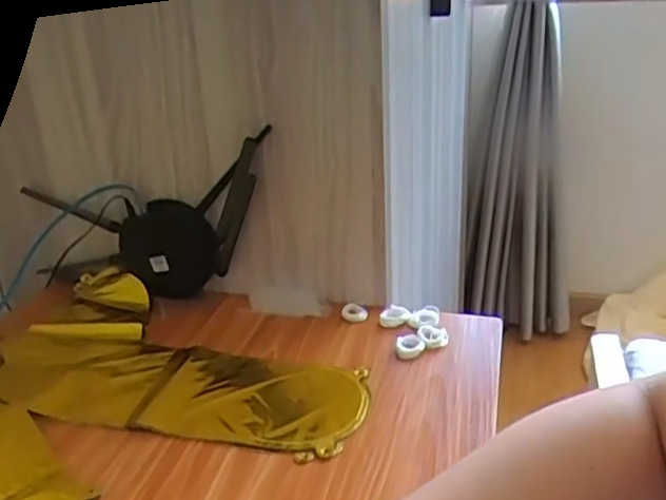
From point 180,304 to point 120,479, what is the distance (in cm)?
27.9

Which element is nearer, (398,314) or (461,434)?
(461,434)

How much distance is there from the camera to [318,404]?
595 mm

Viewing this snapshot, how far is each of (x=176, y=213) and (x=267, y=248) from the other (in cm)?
11.3

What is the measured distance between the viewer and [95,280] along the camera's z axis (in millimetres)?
817

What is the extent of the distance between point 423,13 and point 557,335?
1.356 meters

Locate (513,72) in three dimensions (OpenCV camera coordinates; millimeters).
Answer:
(542, -533, 2015)

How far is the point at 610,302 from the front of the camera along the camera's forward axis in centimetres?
200.5

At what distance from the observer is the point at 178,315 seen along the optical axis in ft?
2.422

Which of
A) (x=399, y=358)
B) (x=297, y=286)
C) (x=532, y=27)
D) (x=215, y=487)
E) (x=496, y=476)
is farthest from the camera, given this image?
(x=532, y=27)

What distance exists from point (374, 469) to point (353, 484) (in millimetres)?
21

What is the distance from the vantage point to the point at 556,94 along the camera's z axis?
1826 millimetres

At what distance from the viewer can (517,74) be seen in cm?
201.8

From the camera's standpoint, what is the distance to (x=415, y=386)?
62.4cm

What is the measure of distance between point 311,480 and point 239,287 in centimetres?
31.2

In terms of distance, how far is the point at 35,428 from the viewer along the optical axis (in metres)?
0.574

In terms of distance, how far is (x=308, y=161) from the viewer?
713mm

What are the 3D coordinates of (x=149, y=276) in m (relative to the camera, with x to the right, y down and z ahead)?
(-0.215, 0.031, 0.786)

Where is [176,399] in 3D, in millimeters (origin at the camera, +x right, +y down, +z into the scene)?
(-146, 139, 625)

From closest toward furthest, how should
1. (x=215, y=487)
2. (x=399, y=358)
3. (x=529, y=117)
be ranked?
(x=215, y=487)
(x=399, y=358)
(x=529, y=117)

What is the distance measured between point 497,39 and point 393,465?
1.602 meters

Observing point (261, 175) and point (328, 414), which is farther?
point (261, 175)
